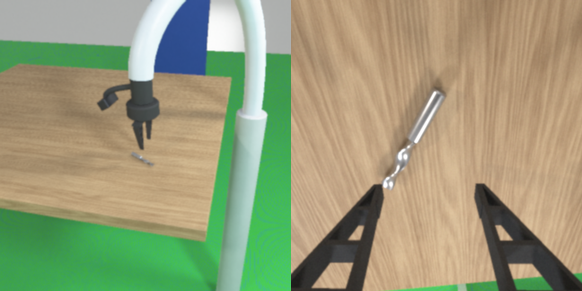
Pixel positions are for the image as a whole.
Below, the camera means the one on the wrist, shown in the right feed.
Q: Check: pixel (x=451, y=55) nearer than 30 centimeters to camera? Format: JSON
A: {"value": true}
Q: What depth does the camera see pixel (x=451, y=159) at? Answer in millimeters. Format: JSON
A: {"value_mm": 165}
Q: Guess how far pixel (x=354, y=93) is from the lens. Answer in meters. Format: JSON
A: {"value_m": 0.134}
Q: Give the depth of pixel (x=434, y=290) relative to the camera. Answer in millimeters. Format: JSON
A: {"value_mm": 1744}
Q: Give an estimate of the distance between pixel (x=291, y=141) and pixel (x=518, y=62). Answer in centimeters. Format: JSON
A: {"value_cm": 14.5}
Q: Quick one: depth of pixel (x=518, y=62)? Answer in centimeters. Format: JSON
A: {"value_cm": 13.5}
